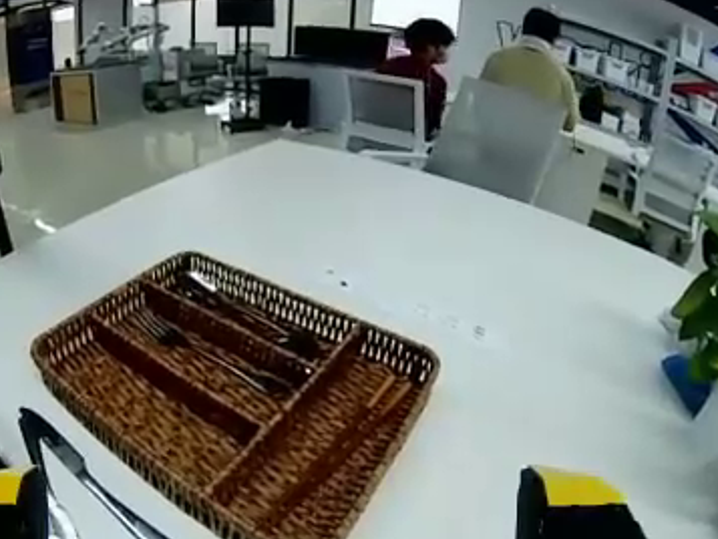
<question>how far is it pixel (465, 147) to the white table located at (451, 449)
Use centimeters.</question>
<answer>roughly 123 cm</answer>
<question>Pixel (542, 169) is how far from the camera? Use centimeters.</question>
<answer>126 cm from the camera.</answer>
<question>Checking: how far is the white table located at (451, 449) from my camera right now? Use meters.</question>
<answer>Somewhere near 0.39 m.</answer>
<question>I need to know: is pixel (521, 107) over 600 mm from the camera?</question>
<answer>Yes.</answer>
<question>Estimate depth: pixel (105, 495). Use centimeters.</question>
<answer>Pixel (105, 495) sits about 27 cm away.</answer>
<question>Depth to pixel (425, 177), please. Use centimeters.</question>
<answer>Its depth is about 116 cm.</answer>
